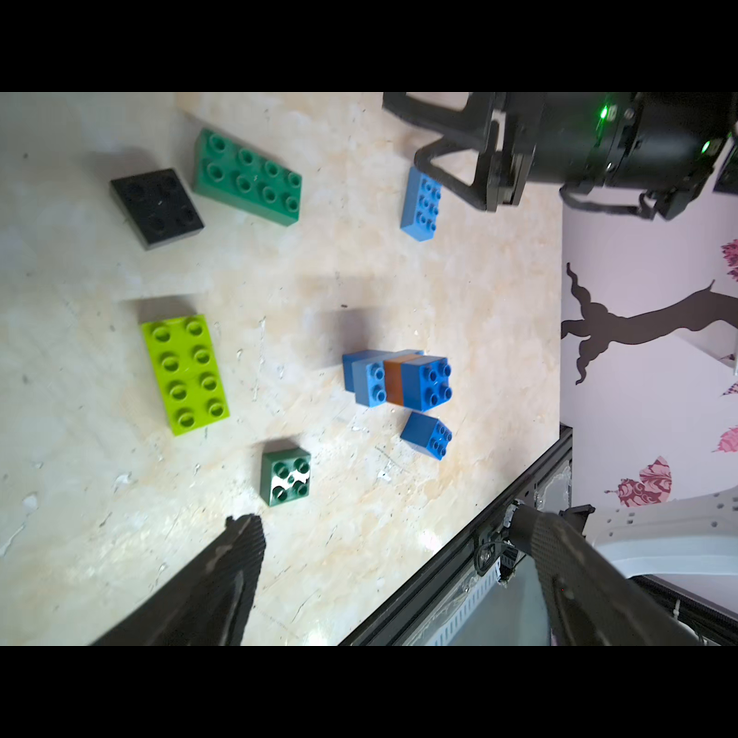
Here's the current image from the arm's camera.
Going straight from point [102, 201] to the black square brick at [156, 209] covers 3cm.
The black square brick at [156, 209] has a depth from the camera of 18cm.
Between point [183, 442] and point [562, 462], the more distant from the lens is point [562, 462].
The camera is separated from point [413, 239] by 33cm.
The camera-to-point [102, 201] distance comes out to 18cm.
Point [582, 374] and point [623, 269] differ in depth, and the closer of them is point [623, 269].
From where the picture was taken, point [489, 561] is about 46cm away.
